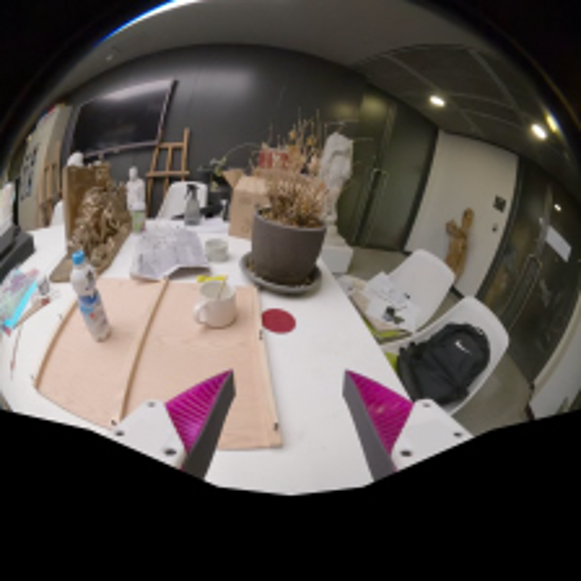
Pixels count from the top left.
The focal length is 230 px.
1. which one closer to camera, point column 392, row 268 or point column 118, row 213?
point column 118, row 213
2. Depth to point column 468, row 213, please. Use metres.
2.38 metres
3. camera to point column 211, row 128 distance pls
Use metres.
1.88 metres
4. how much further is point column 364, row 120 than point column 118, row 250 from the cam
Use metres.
1.62 metres
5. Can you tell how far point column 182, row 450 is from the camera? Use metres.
0.06 metres
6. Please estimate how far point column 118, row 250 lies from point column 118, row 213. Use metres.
0.20 metres
